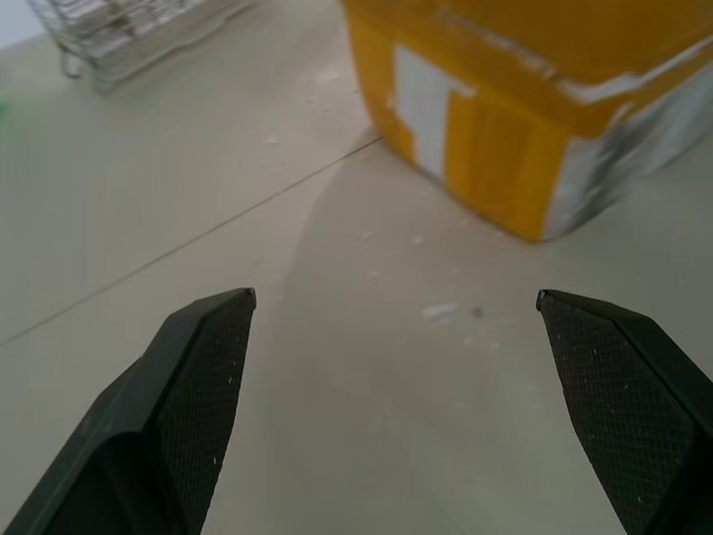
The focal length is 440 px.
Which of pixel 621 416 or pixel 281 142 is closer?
pixel 621 416

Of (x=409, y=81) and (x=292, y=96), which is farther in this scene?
(x=292, y=96)

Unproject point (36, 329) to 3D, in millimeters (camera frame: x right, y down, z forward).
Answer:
(-190, 36, 259)

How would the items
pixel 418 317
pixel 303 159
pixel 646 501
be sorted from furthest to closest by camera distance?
1. pixel 303 159
2. pixel 418 317
3. pixel 646 501

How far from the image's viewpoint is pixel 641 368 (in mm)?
67

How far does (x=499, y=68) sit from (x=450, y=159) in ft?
0.23

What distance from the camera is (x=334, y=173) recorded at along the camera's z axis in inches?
11.61

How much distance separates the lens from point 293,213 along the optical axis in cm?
28.3

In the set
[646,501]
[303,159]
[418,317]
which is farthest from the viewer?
[303,159]

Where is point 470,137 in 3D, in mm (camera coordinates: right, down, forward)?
(55, -63, 212)

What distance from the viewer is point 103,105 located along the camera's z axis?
0.40 metres

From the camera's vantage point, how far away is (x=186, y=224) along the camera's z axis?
29.1cm

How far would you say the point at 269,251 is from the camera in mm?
267

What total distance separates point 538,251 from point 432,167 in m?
0.08

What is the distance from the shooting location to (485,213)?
0.812ft

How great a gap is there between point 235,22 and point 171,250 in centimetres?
29.1

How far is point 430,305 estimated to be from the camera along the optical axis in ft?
0.74

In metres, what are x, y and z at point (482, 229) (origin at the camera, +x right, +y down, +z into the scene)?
(0.072, -0.022, 0.251)

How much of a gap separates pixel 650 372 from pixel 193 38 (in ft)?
1.60

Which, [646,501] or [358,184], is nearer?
[646,501]

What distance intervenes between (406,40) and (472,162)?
6.7 cm

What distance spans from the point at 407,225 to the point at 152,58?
1.081ft

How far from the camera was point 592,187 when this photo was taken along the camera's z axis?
210 mm
